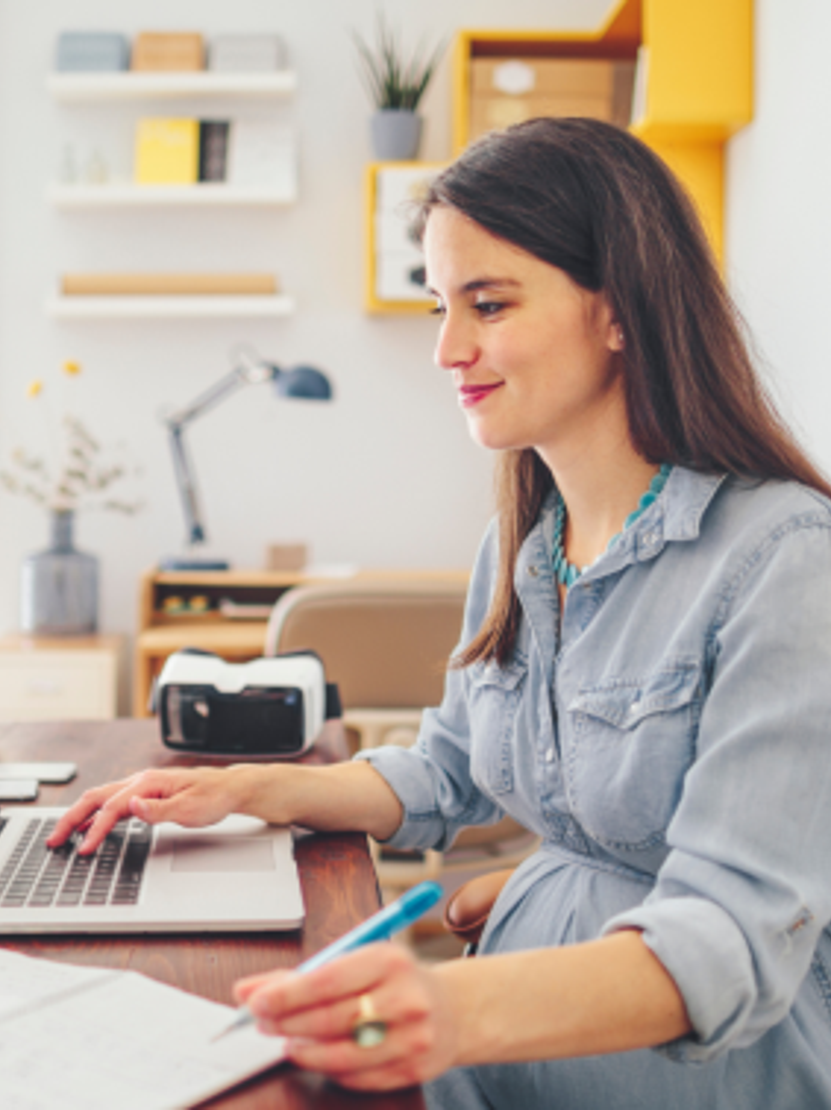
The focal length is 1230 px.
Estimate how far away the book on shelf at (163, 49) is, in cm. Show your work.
Endpoints: (130, 52), (205, 52)
Actual span ≈ 21.5 cm
Apparent span = 205 - 130 = 75 px
Distance = focal length × actual span / apparent span = 1230 × 21.5 / 75 = 352.6 cm
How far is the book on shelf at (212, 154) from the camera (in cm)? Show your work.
Endpoints: (214, 119), (212, 183)
Actual span ≈ 18.6 cm
Apparent span = √((214 - 212)² + (183 - 119)²) = 64 px
Distance = focal length × actual span / apparent span = 1230 × 18.6 / 64 = 357.5 cm
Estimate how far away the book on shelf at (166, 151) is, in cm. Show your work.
Endpoints: (166, 117), (166, 185)
Actual span ≈ 19.6 cm
Apparent span = 185 - 117 = 68 px
Distance = focal length × actual span / apparent span = 1230 × 19.6 / 68 = 354.5 cm
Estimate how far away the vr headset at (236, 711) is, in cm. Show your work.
Endpoints: (152, 704), (340, 705)
Actual span ≈ 21.4 cm
Apparent span = √((340 - 152)² + (705 - 704)²) = 188 px
Distance = focal length × actual span / apparent span = 1230 × 21.4 / 188 = 140.0 cm
